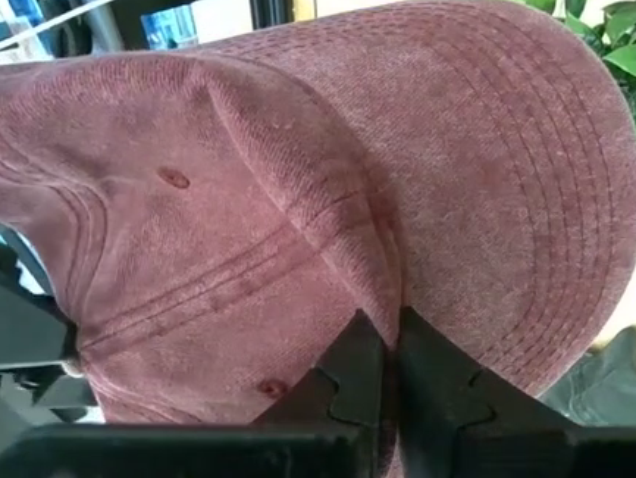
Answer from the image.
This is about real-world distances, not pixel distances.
| line length pixel 34,183 to pixel 131,168 | 3.1 centimetres |
| the stitched brim seen at 529,166–pixel 62,175 distance | 12.5 centimetres |
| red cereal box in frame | No |
